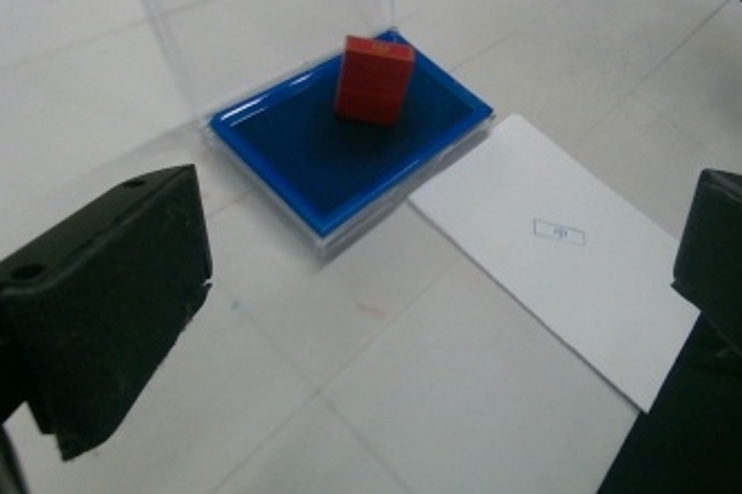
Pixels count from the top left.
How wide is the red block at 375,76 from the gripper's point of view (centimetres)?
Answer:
3.3 centimetres.
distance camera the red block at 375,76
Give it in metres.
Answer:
0.230 metres.
